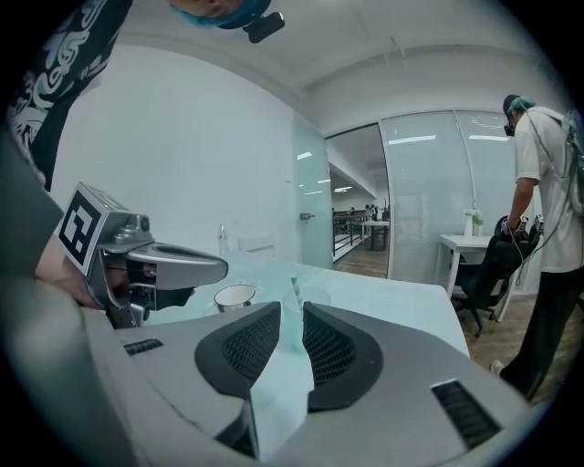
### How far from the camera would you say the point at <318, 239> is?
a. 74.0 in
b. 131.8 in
a. 74.0 in

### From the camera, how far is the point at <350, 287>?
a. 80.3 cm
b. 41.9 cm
b. 41.9 cm

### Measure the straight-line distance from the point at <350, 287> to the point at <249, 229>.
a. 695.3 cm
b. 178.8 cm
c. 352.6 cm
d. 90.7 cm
d. 90.7 cm

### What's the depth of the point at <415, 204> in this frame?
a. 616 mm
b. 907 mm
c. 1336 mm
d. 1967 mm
c. 1336 mm

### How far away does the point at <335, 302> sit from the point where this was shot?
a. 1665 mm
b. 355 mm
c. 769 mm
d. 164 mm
b. 355 mm

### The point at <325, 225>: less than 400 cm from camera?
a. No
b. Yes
b. Yes

